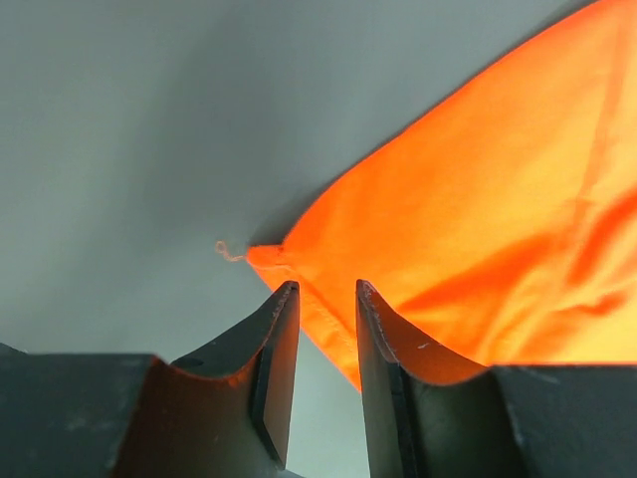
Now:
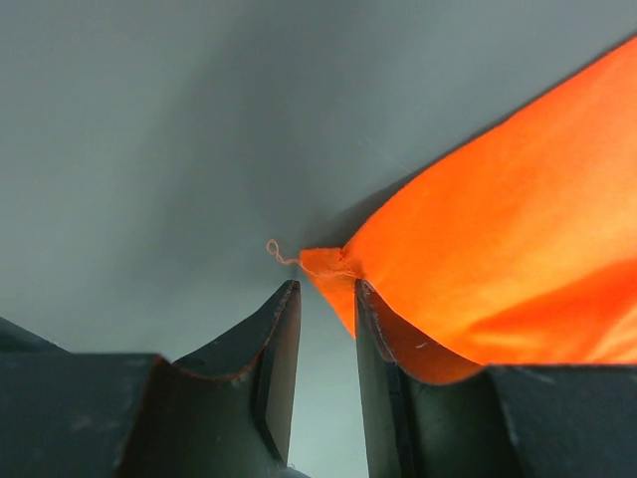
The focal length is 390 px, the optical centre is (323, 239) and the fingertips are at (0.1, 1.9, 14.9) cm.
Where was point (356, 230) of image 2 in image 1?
[291, 228]
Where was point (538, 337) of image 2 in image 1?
[454, 311]
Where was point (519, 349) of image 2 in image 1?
[440, 324]
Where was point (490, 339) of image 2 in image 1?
[414, 316]
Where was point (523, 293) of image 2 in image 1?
[438, 275]
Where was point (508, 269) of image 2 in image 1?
[423, 255]
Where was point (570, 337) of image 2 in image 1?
[478, 309]
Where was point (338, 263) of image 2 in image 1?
[278, 257]
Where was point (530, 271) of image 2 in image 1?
[441, 256]
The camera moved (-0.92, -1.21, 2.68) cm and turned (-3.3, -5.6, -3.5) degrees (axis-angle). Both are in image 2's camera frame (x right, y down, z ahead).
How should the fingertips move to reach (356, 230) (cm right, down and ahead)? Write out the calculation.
Match in image 1: (291, 228)
Lens distortion: small
Corrected for the turn = (291, 228) rotated by (3.3, 5.6, 3.5) degrees = (331, 205)
Disparity in x = 331 − 356 = -25 px
Pixels from centre = 331 − 323 = 8 px
Depth = (focal length × move right − pixels from centre × move ahead) ÷ disparity = (390 × (-0.92) − 8 × 2.68) ÷ (-25) = (-358.8 − 21.44) ÷ (-25) = -380.24 ÷ (-25) = 15.2 cm
Right of the camera = (x − centre x) × depth ÷ focal length = (356 − 323) × 15.2 ÷ 390 = 1.3 cm
Down from the camera = (y − centre y) × depth ÷ focal length = (230 − 239) × 15.2 ÷ 390 = -0.4 cm
Offset = (right, down, depth) − fingertips = (1.3, -0.4, 15.2) − (0.1, 1.9, 14.9) = (1.2, -2.3, 0.3) cm
Between the fingers? no
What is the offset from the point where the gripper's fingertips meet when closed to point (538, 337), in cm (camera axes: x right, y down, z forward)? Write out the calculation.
Match in image 1: (454, 311)
Lens distortion: small
Corrected for the turn = (454, 311) rotated by (3.3, 5.6, 3.5) degrees = (492, 300)
Disparity in x = 492 − 538 = -46 px
Pixels from centre = 492 − 323 = 169 px
Depth = (focal length × move right − pixels from centre × move ahead) ÷ disparity = (390 × (-0.92) − 169 × 2.68) ÷ (-46) = (-358.8 − 452.92) ÷ (-46) = -811.72 ÷ (-46) = 17.6 cm
Right of the camera ≈ 9.8 cm
Down from the camera ≈ 4.5 cm
Offset = (right, down, depth) − fingertips = (9.8, 4.5, 17.6) − (0.1, 1.9, 14.9) = (9.7, 2.6, 2.7) cm
Between the fingers? no
